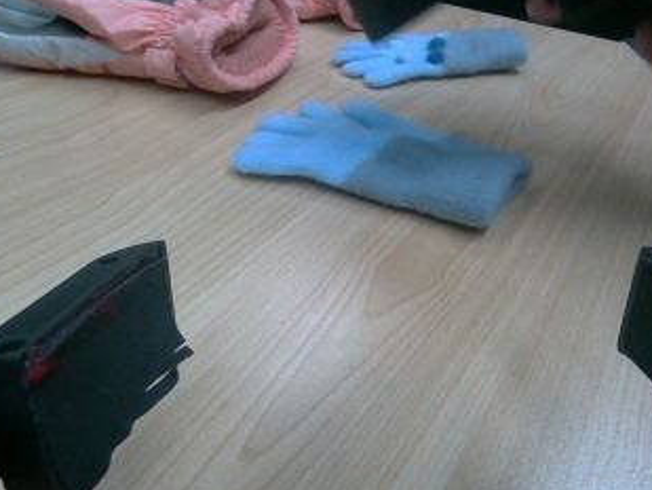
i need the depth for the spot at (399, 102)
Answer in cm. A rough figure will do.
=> 28
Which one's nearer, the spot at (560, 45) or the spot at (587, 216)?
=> spot at (587, 216)
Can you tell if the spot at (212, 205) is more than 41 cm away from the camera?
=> No
